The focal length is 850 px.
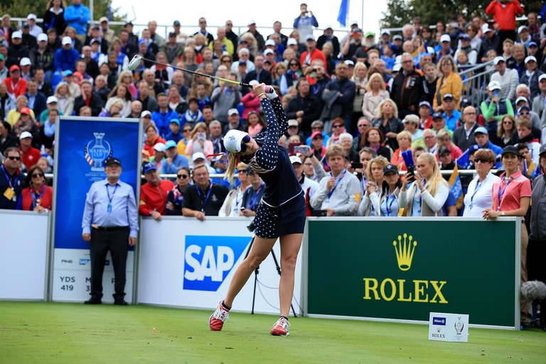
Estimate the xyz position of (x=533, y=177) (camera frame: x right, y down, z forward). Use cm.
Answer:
(387, -7, 1262)

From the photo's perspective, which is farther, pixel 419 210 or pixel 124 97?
pixel 124 97

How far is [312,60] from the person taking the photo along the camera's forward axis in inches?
818

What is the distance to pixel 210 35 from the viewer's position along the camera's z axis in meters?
24.0

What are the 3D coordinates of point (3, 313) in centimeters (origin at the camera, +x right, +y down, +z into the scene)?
(-336, 163, 1059)

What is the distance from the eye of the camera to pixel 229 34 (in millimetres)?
23562

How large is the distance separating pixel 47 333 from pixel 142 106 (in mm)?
12596

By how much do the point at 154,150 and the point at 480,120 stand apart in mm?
6372

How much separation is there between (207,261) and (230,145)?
518 cm

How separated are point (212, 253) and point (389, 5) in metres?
28.0

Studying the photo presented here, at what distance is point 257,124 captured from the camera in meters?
17.8

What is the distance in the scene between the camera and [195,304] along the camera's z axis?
42.2 feet

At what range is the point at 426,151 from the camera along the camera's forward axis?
14.3 metres

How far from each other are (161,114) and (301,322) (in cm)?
1018

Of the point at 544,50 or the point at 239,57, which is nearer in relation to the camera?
the point at 544,50

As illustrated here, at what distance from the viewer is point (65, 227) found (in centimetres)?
1402

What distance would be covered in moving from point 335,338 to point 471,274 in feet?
9.58

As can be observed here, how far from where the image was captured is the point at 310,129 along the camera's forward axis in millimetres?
18234

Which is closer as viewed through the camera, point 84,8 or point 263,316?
point 263,316

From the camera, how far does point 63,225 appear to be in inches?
552

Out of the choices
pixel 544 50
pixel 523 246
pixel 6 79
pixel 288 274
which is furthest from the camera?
pixel 6 79

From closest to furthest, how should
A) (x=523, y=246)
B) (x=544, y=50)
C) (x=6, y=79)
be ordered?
1. (x=523, y=246)
2. (x=544, y=50)
3. (x=6, y=79)

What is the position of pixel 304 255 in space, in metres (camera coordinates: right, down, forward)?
(0.44, 1.03, 11.89)
